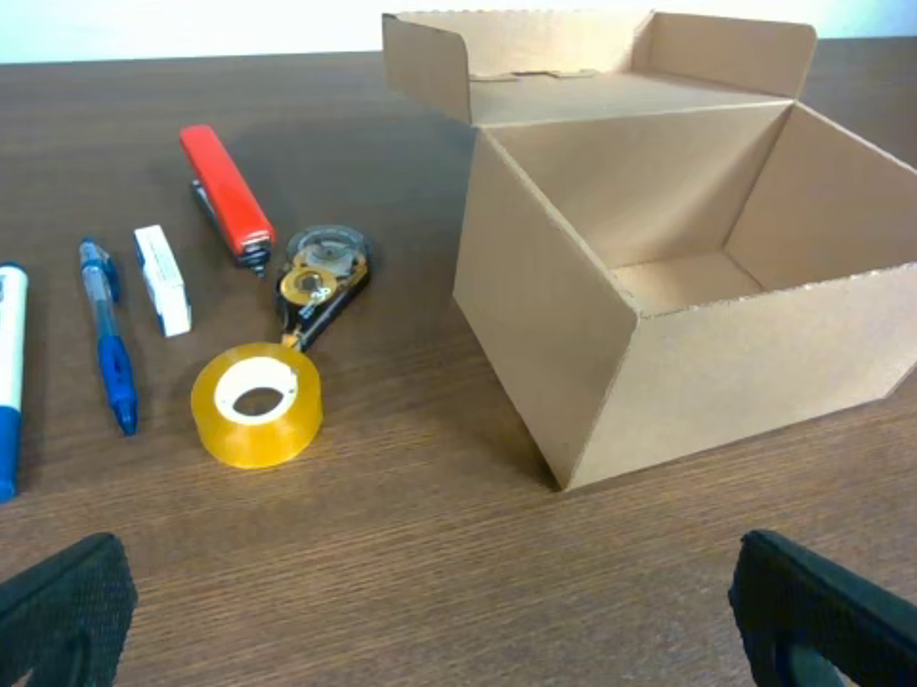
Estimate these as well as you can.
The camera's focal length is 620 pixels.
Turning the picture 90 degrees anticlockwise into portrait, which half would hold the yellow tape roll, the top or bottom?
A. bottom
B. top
A

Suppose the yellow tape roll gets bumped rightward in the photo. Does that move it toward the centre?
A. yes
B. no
A

